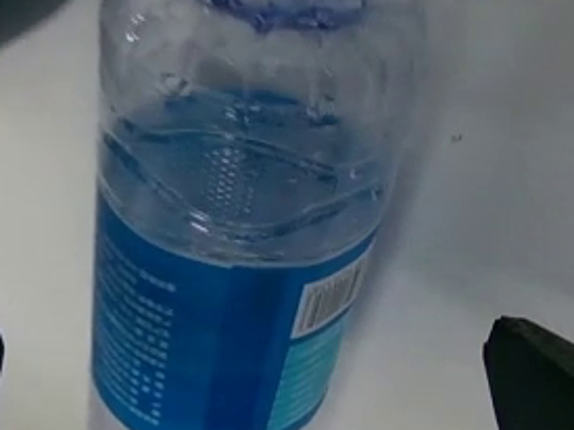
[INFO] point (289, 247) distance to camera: 16.2 cm
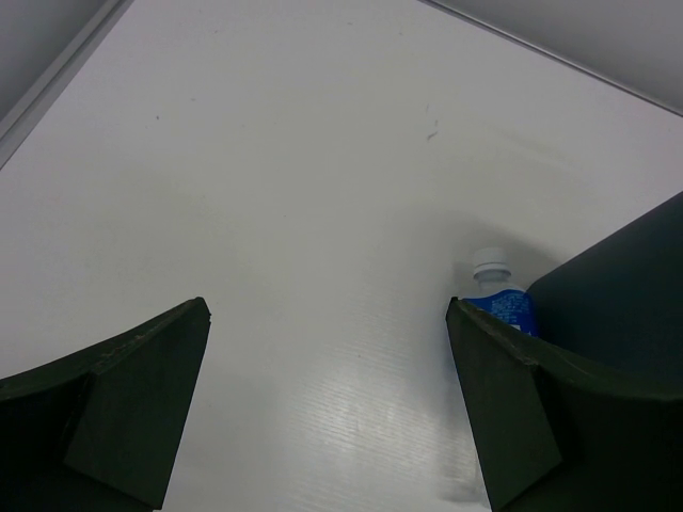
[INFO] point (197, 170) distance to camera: 38.0 cm
